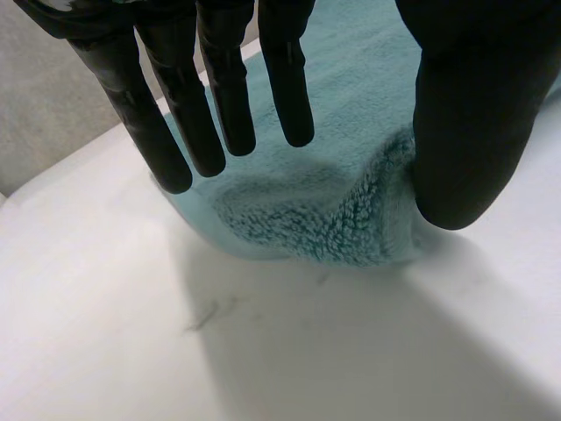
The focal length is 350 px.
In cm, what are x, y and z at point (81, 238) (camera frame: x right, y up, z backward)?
(-24.0, -3.0, -41.0)

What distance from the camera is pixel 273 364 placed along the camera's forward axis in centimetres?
25.1

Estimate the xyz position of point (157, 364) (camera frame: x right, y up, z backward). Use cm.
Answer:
(-10.0, -12.2, -27.7)

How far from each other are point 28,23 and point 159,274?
470mm

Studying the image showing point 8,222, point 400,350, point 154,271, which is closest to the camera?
point 400,350

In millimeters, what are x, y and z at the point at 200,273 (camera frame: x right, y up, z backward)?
(-77, -57, -327)

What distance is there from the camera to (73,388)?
282mm

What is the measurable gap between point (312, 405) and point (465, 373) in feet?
0.321

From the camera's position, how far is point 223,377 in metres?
0.255

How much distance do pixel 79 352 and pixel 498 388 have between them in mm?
325

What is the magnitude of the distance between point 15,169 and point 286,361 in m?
0.599

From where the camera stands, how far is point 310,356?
24.6 cm

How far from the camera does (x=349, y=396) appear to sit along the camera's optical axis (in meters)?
0.221

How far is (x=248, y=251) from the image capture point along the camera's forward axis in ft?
1.042

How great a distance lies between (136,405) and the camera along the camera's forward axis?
259 mm

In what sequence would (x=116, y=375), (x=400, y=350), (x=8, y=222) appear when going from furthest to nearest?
(x=8, y=222), (x=116, y=375), (x=400, y=350)

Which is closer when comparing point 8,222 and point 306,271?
point 306,271

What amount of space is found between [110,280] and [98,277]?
0.060 ft

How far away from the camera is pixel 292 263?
304mm

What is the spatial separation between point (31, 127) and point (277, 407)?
60.3 centimetres

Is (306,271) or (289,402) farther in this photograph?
(306,271)

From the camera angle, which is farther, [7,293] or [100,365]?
[7,293]

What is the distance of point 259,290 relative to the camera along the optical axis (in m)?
0.295
